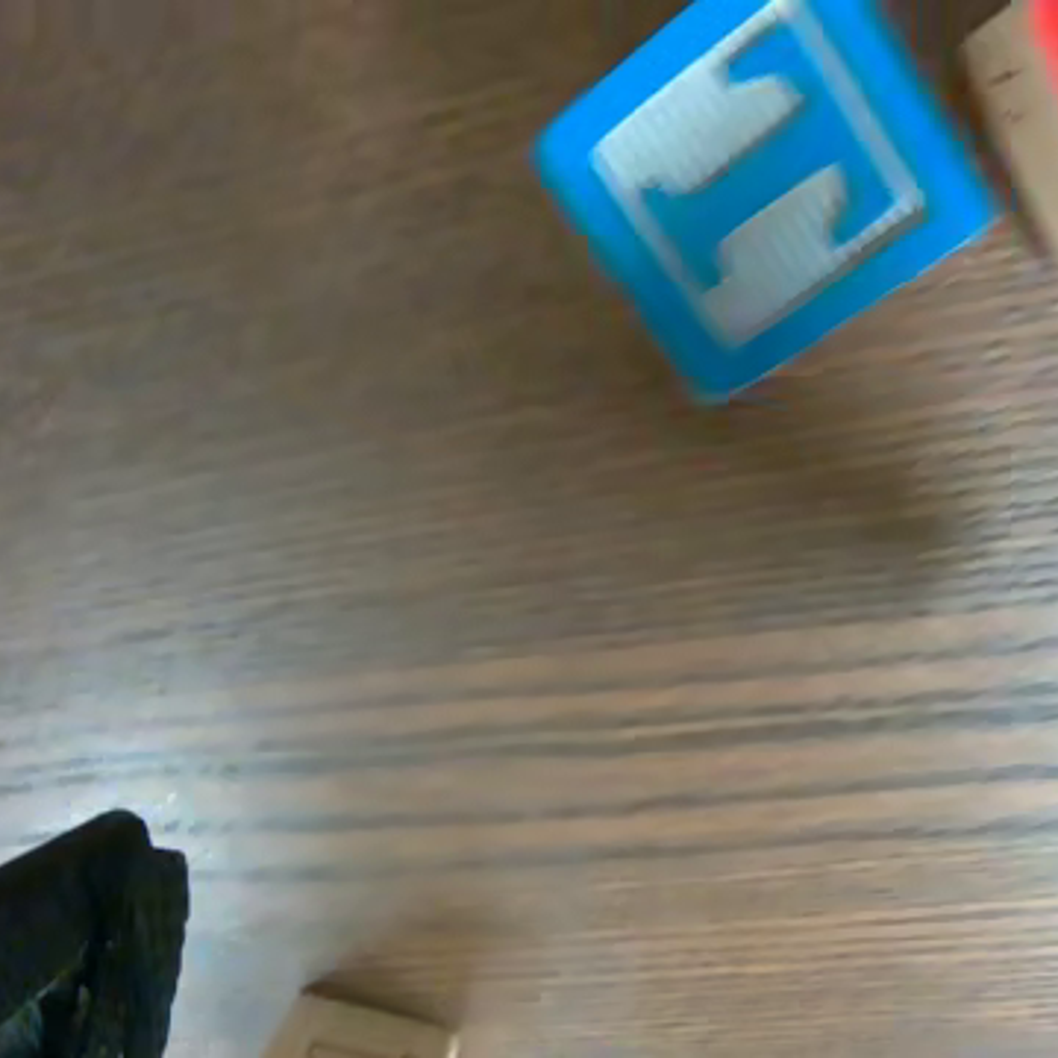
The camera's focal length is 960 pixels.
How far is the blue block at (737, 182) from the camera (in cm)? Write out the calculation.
Actual size ~ 3.1 cm
Edge pixels: (606, 270), (910, 68)
Size in the image = sqrt((910 - 606)**2 + (270 - 68)**2) = 365 px
Distance = focal length * actual size / size in the image = 960 * 3.1 / 365 = 8.2 cm
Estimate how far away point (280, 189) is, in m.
0.12
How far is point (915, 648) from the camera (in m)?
0.13
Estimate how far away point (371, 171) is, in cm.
11.9
